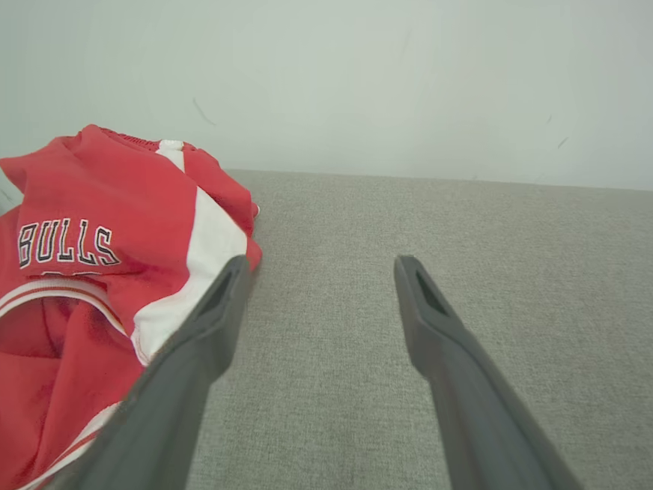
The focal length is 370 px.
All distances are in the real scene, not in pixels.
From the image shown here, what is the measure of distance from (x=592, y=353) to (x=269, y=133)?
1.625ft

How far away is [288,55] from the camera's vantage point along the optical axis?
508mm

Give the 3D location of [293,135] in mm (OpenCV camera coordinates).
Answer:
(-54, -174, 578)

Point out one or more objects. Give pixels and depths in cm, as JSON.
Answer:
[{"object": "white wall", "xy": [364, 60], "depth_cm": 50.6}]

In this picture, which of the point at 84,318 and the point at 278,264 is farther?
the point at 278,264

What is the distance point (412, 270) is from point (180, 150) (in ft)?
0.80

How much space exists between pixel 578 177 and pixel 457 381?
2.132 ft

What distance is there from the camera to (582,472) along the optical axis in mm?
186

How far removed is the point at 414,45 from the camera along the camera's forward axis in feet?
1.61

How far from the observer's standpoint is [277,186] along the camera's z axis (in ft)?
1.33

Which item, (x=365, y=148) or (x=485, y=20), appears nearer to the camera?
(x=485, y=20)

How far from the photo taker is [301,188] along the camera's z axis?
40.2 centimetres

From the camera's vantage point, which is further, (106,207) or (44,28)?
(44,28)

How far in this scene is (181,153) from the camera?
278mm

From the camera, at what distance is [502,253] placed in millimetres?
307

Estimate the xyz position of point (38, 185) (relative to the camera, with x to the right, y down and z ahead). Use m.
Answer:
(-0.161, -0.033, 0.198)

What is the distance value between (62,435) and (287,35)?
501 mm

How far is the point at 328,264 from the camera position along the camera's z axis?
0.29 m
